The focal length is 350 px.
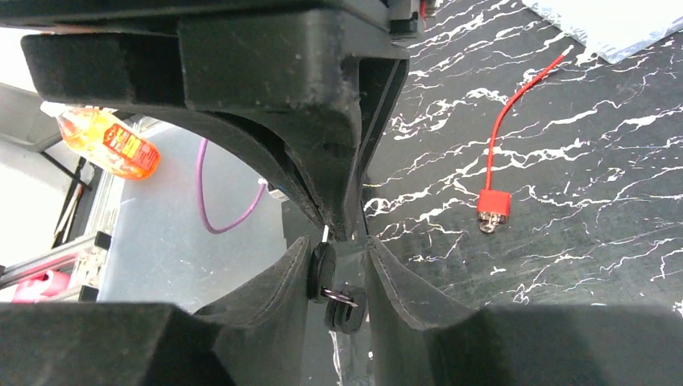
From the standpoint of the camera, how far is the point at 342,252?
18.45 inches

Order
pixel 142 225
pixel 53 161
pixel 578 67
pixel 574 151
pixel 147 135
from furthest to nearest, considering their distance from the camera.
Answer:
pixel 53 161 > pixel 147 135 > pixel 142 225 > pixel 578 67 > pixel 574 151

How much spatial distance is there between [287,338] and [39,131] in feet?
8.281

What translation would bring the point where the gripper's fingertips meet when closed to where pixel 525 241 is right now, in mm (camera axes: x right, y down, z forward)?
(212, 33, 236)

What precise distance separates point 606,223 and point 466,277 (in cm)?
15.4

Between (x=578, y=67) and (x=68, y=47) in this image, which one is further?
(x=578, y=67)

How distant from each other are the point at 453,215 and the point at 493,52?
28.2 cm

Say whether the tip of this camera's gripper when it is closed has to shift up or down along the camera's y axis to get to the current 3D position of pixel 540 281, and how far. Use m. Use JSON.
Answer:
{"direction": "down", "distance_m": 0.071}

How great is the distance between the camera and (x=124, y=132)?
65.6 cm

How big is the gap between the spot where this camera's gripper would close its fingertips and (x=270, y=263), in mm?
374

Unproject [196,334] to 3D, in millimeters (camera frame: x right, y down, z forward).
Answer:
(-16, 16, 39)

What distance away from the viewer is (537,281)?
1.188 feet

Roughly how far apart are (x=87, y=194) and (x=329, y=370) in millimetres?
2476

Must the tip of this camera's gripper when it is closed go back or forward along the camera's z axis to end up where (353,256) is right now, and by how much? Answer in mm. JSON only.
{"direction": "forward", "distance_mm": 310}

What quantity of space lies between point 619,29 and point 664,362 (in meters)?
0.562

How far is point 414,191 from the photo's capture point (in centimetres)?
46.9

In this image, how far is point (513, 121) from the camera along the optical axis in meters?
0.463

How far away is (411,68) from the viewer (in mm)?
584

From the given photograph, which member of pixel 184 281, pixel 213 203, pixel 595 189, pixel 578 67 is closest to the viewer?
pixel 595 189

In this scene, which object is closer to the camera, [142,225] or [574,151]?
[574,151]

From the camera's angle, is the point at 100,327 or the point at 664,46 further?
the point at 664,46

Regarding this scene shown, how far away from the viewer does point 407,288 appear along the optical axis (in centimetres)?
8.7

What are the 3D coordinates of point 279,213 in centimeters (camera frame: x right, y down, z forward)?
(-9.7, 2.6, 54.1)

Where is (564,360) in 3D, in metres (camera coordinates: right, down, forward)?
(0.020, 0.014, 0.030)

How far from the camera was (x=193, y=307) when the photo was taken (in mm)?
517

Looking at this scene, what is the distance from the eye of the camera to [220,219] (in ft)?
1.919

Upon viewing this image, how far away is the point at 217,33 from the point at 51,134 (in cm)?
247.3
